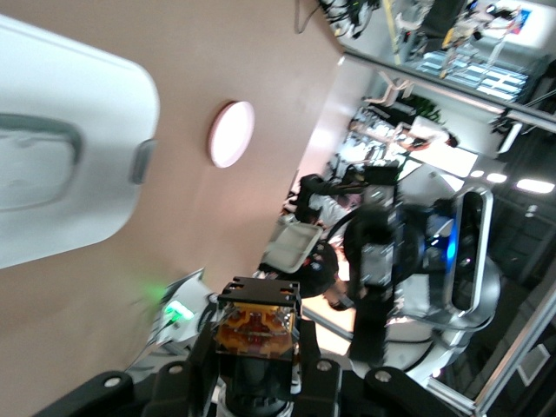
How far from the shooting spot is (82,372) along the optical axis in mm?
801

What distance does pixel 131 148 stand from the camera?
1.401 ft

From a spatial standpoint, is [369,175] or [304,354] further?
[369,175]

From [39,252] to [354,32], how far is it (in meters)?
1.373

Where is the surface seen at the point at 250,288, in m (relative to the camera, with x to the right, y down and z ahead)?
(-0.014, 0.034, 0.151)

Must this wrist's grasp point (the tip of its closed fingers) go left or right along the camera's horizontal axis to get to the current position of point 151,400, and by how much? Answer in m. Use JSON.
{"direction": "left", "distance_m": 0.028}

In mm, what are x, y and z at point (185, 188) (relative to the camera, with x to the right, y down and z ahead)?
(-242, -59, 854)

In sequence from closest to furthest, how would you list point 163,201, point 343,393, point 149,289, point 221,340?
point 343,393, point 221,340, point 163,201, point 149,289

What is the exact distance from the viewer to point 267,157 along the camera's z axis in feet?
4.064

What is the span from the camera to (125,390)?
0.350 feet

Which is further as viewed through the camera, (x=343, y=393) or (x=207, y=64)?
(x=207, y=64)

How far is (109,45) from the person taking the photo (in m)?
0.506

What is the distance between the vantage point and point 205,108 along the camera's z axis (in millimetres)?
781

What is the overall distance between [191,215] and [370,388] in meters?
0.878

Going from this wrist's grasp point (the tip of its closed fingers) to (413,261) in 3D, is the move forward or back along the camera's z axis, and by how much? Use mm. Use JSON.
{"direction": "forward", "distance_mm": 174}

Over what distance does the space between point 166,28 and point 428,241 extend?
0.550 meters

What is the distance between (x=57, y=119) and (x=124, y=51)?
0.262m

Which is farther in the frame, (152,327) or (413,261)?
(152,327)

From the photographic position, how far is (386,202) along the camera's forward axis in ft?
0.987

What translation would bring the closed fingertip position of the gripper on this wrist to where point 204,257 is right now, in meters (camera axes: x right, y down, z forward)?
(-0.246, 0.091, 0.969)

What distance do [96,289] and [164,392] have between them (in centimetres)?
72.4

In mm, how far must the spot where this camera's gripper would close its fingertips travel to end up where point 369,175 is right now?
206

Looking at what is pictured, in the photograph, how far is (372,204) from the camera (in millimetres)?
303

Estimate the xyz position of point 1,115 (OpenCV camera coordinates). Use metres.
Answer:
(-0.240, -0.082, 0.286)

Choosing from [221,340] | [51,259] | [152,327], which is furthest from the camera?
[152,327]

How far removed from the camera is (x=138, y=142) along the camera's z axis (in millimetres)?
433

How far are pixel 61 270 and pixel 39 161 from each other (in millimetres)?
360
